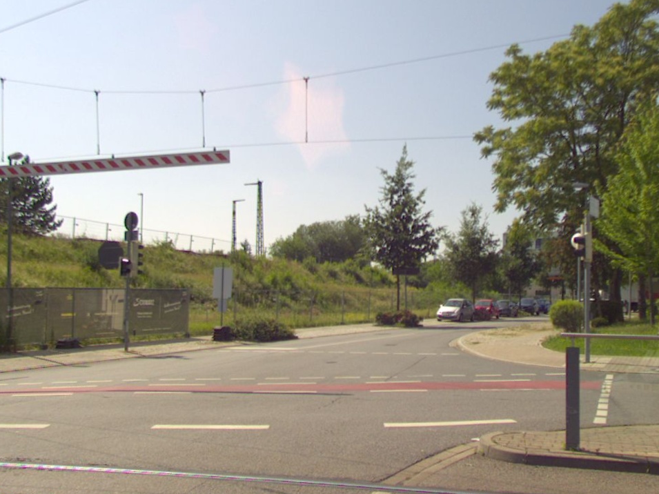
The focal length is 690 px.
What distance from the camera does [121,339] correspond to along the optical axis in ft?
83.7

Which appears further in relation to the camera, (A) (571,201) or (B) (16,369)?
(A) (571,201)

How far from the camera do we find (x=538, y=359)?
54.4 feet

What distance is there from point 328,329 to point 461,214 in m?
21.2

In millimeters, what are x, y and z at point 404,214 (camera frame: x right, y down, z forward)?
(4387, -1839, 40415)

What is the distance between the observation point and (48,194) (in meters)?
68.2

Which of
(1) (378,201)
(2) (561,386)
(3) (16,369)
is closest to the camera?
(2) (561,386)

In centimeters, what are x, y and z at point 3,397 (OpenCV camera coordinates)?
(-540, 243, 1128)

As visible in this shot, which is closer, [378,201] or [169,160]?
[169,160]

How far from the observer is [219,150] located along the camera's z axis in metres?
13.7

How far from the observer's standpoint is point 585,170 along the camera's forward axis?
1212 inches

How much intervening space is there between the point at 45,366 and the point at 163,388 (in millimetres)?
7632

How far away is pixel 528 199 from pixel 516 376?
736 inches

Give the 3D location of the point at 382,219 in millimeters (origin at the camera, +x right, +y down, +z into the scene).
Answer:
(3154, -1585, 40657)

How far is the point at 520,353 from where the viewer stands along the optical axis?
1825 cm

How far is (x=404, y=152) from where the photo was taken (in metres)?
41.3

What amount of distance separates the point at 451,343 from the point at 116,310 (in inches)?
474

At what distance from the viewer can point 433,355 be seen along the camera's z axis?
18.8m

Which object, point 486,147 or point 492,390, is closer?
point 492,390

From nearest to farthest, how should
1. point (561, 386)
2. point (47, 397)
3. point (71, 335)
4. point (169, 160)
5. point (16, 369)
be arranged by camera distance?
1. point (47, 397)
2. point (561, 386)
3. point (169, 160)
4. point (16, 369)
5. point (71, 335)

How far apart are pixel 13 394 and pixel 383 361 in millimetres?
8876

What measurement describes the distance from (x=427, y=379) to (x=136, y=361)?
10.00m

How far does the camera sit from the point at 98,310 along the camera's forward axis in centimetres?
2403
